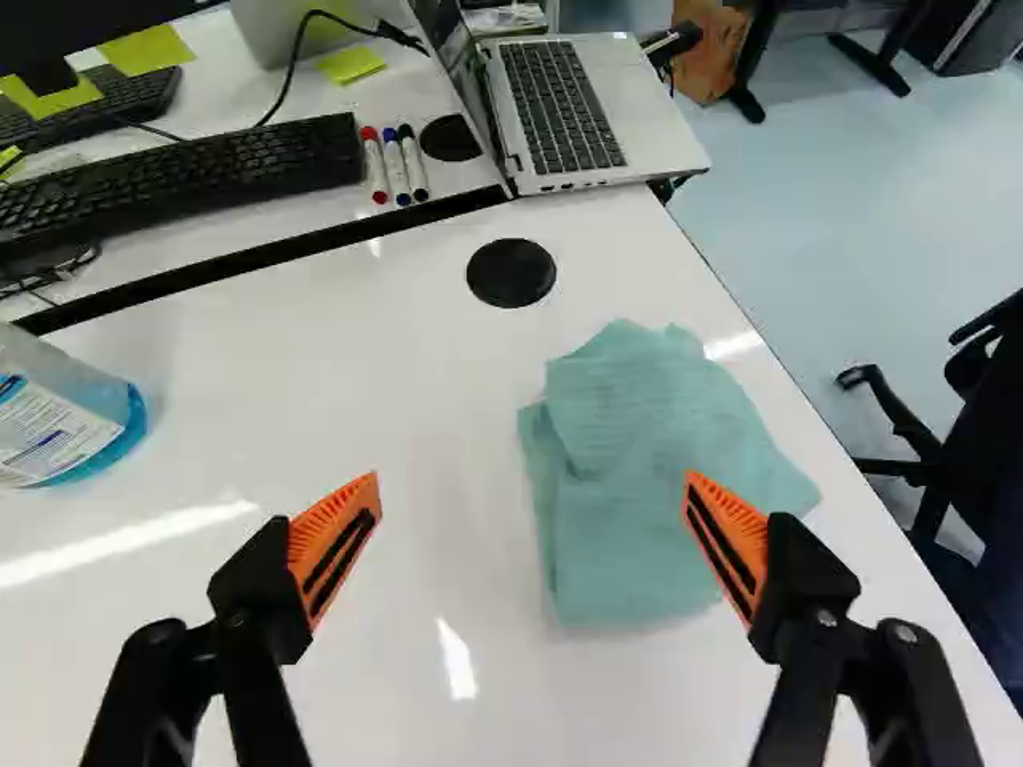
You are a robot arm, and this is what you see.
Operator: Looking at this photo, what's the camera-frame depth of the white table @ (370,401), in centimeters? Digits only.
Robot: 32.3
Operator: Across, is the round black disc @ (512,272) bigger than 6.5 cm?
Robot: yep
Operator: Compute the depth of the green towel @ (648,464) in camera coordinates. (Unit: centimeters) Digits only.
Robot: 24.5
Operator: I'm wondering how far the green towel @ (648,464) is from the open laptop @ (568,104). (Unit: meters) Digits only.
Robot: 0.460
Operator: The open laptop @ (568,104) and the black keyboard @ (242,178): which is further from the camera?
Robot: open laptop
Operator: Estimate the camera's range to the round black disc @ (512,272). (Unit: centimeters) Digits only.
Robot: 38.2
